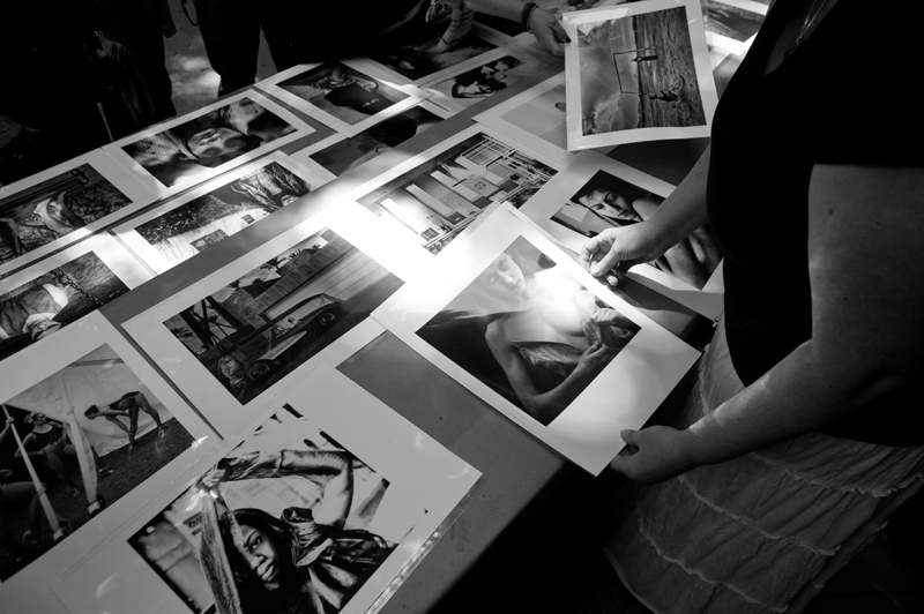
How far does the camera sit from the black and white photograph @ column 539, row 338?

71.8 cm

